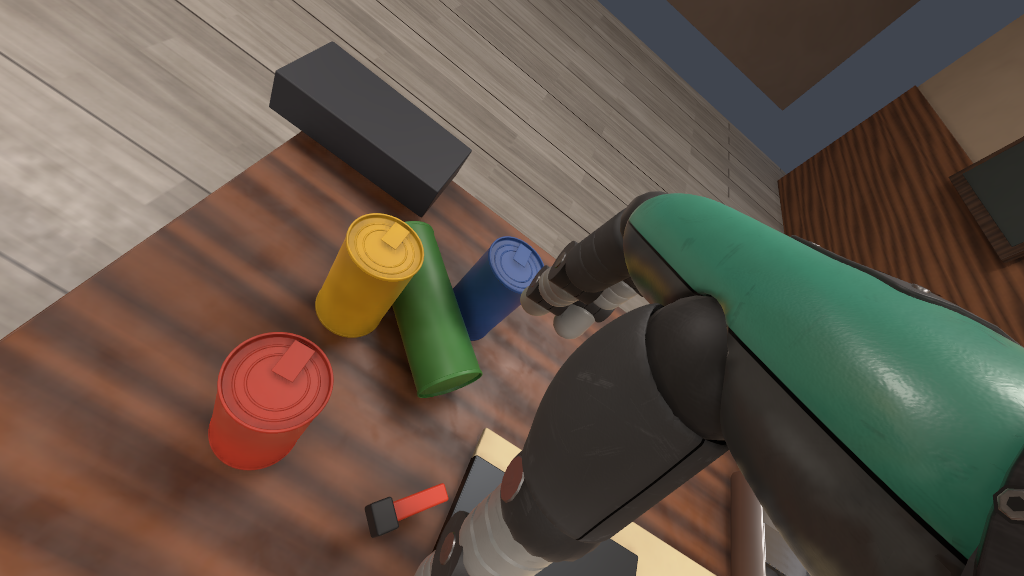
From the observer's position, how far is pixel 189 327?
1.179 feet

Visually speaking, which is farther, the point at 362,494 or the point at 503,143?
the point at 503,143

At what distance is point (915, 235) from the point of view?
7.810ft

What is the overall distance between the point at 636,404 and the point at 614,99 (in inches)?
121.62

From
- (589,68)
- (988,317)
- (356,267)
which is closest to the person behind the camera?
(356,267)

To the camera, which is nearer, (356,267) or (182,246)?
(356,267)

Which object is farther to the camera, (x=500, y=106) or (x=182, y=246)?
(x=500, y=106)

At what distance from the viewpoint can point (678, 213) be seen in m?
0.126

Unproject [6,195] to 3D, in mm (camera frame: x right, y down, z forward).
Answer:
(-1074, -197, 981)

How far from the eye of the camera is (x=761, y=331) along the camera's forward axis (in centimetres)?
8.0

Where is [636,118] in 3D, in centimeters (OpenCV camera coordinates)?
(78.5, -106.9, 291.1)

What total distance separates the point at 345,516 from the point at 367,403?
0.293ft

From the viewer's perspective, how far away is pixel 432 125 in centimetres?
55.2

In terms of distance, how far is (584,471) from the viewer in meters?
0.102

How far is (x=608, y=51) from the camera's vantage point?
3214 mm

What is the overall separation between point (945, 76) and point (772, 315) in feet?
13.634

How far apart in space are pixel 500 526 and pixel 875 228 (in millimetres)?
3276

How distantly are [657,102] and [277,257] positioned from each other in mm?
3324

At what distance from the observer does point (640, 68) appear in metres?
3.386

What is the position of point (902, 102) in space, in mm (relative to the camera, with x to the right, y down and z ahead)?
(2616, -1243, 3091)

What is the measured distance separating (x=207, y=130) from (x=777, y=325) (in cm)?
158.7

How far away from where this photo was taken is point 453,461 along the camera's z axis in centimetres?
41.9

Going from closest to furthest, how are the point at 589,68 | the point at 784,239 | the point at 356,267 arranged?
the point at 784,239 → the point at 356,267 → the point at 589,68
